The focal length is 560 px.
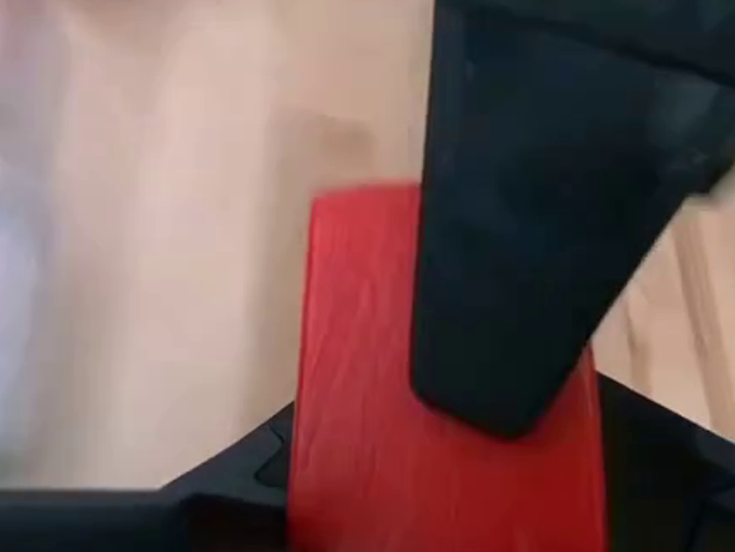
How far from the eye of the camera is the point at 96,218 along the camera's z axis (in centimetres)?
20.5

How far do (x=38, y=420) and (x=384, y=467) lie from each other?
0.510 ft

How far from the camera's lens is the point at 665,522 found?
6.1 cm

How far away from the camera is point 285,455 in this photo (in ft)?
0.224

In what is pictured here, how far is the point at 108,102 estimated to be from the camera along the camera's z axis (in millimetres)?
224

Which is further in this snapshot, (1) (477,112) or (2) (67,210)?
(2) (67,210)

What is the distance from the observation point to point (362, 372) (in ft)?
0.209

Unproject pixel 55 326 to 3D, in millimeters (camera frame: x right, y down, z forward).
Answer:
(-100, 17, 187)

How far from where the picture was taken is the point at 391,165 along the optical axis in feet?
0.838

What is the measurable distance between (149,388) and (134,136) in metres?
0.098

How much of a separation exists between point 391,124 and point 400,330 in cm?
21.4

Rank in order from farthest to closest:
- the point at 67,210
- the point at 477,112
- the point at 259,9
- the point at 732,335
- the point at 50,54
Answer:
the point at 732,335, the point at 259,9, the point at 50,54, the point at 67,210, the point at 477,112

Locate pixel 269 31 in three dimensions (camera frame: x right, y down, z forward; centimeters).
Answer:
(-4.4, -11.2, 26.2)

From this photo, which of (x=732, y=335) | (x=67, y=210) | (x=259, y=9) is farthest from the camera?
(x=732, y=335)

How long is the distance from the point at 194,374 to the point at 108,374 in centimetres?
2.6

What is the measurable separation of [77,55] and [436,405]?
228mm

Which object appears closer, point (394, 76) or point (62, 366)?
point (62, 366)

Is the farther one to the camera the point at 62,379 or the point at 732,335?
the point at 732,335

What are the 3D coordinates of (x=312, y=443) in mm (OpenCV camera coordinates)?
(-6, 18, 61)

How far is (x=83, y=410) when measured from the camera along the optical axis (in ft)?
0.591

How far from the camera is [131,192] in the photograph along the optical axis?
0.213 meters

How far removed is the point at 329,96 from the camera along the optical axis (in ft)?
0.850
